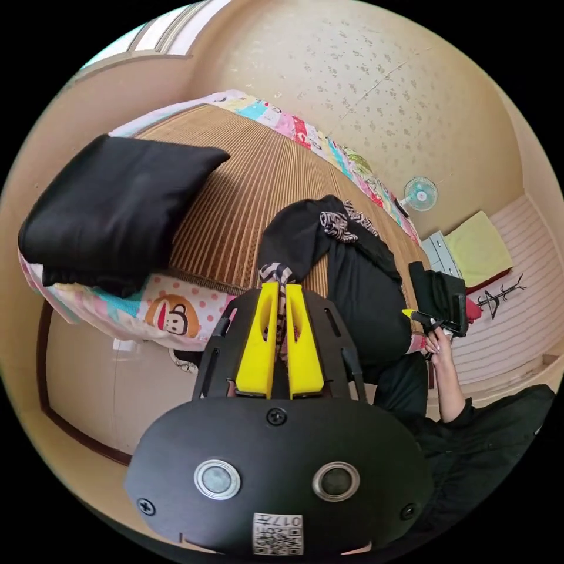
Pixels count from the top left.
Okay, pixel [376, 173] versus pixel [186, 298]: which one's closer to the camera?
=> Pixel [186, 298]
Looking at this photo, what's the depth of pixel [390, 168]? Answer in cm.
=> 158 cm
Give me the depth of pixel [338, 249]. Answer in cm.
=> 50 cm
